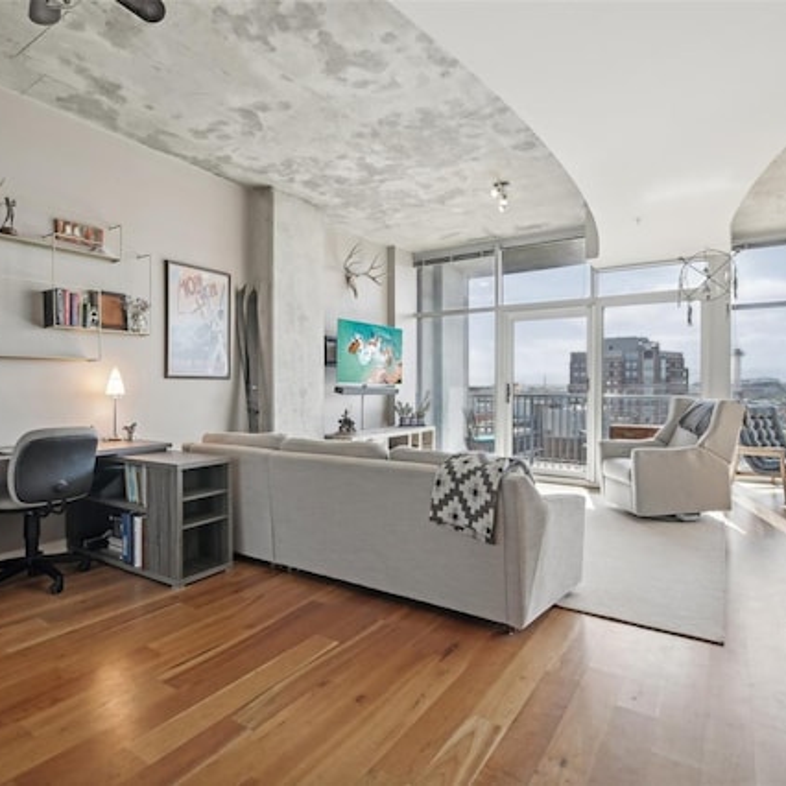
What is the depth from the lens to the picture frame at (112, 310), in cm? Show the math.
Edges: (112, 292), (112, 330)
Physical size across the line of sight ≈ 27.0 cm
Size in the image = 330 - 292 = 38 px
Focal length ≈ 530 px
Distance = focal length × physical size / size in the image = 530 × 27.0 / 38 = 376.6 cm
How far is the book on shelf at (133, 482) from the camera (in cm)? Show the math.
Edges: (135, 464), (136, 503)
Physical size across the line of sight ≈ 23.7 cm
Size in the image = √((136 - 135)² + (503 - 464)²) = 39 px
Distance = focal length × physical size / size in the image = 530 × 23.7 / 39 = 322.1 cm
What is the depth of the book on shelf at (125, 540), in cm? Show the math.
Edges: (126, 511), (126, 565)
Physical size across the line of sight ≈ 32.0 cm
Size in the image = 565 - 511 = 54 px
Distance = focal length × physical size / size in the image = 530 × 32.0 / 54 = 314.1 cm
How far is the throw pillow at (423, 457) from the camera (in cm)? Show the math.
Edges: (390, 449), (450, 456)
Physical size across the line of sight ≈ 30.2 cm
Size in the image = √((450 - 390)² + (456 - 449)²) = 60 px
Distance = focal length × physical size / size in the image = 530 × 30.2 / 60 = 266.8 cm
